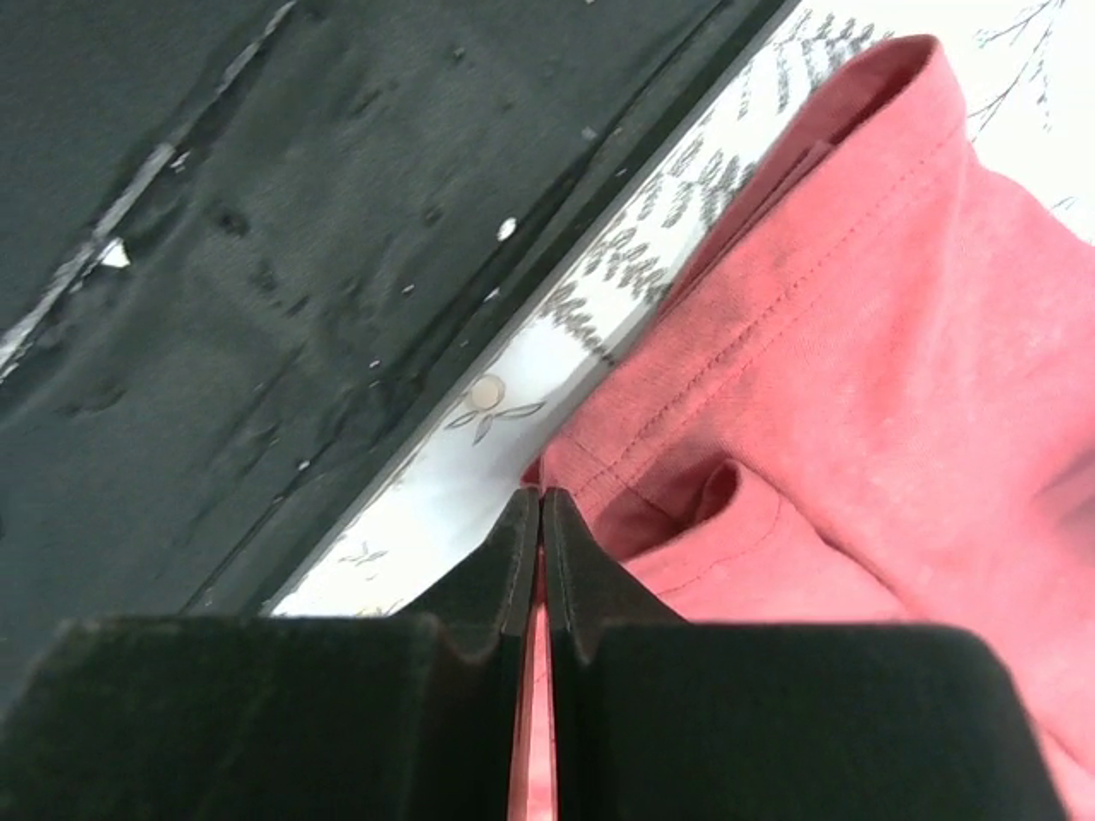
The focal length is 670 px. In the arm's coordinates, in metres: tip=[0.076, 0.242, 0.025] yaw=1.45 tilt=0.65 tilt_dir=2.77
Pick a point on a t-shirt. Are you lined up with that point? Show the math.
T-shirt: at (890, 342)
Spot straight below the gripper: (532, 484)
Offset right in the picture ≈ 0.086 m
Offset up in the picture ≈ 0.034 m
Picture right, in the arm's axes = (cos(yaw), sin(yaw)) = (cos(1.45), sin(1.45)) = (0.121, 0.993)
Picture up, in the arm's axes = (-sin(yaw), cos(yaw)) = (-0.993, 0.121)
Move = offset right × picture right + offset up × picture up = 0.086 × (0.121, 0.993) + 0.034 × (-0.993, 0.121) = (-0.023, 0.090) m
Goal = tip + move = (0.076, 0.242) + (-0.023, 0.090) = (0.053, 0.332) m
Length of the move = √((-0.023)² + 0.090²) = 0.093 m
Lined up (within 0.02 m)? 0.093 ≥ 0.02, so no
